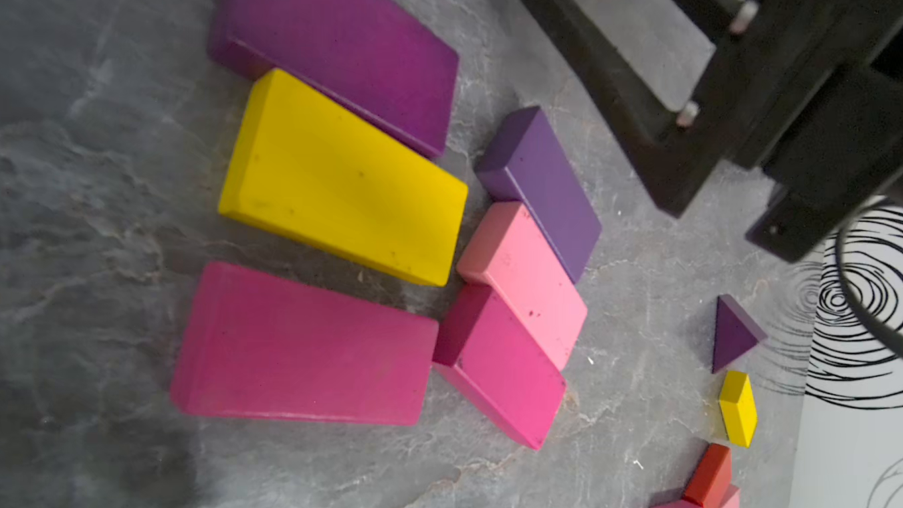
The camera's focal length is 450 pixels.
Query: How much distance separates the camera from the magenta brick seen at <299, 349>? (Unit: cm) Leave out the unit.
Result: 10.2
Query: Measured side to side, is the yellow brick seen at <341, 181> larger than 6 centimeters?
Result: No
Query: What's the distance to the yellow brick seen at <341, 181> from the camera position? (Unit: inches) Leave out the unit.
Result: 4.2
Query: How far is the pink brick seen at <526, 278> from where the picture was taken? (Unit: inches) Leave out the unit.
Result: 6.2
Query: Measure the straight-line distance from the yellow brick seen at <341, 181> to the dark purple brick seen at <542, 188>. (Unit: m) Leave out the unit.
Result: 0.080
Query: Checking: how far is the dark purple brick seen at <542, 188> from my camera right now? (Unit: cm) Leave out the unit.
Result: 16.0
